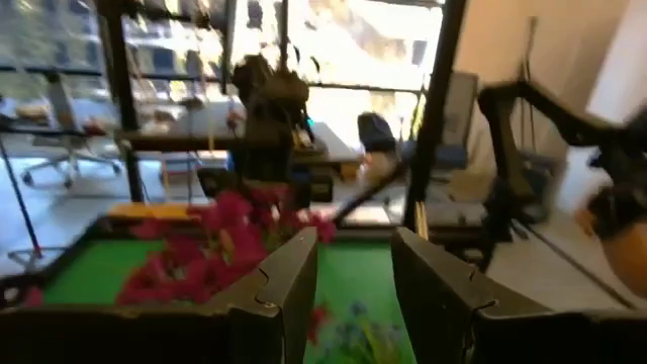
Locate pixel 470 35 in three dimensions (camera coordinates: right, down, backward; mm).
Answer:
(1304, -1354, -2946)

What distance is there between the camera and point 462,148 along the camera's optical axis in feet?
8.74

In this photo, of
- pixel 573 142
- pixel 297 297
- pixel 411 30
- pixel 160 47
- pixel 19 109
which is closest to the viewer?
pixel 297 297

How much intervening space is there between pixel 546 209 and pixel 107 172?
381.9 cm

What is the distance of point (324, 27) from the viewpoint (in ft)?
10.49

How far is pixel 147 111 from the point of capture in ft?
3.76

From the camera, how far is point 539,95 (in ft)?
2.23

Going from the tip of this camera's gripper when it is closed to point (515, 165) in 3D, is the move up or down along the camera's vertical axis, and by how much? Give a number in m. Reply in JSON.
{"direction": "up", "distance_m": 0.066}

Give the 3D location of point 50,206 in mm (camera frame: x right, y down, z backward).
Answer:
(-2017, 156, -2363)

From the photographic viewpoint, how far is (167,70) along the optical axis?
9.811 feet

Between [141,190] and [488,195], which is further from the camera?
[141,190]

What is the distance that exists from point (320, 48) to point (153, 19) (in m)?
2.43

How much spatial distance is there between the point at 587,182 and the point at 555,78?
1.07 metres

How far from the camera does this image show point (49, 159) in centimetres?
291.0

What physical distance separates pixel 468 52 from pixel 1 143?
3.40 m

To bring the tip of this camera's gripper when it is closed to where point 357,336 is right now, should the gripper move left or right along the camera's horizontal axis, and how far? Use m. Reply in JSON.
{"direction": "right", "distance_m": 0.040}

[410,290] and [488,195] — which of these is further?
[488,195]

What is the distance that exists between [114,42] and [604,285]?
8.944ft

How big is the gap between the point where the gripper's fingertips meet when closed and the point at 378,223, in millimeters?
755

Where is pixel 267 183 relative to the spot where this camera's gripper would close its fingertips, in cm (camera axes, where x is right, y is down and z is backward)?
(-8.8, -2.1, -32.2)

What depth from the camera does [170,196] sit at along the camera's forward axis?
2624 millimetres

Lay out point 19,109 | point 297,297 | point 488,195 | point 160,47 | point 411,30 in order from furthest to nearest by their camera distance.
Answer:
point 411,30
point 160,47
point 19,109
point 488,195
point 297,297

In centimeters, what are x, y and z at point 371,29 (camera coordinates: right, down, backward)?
(44.8, -155.1, -325.5)

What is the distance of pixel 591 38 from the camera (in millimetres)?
2856

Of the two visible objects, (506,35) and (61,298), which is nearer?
(61,298)

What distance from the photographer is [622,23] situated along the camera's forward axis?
2.61 metres

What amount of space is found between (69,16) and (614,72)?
4.59m
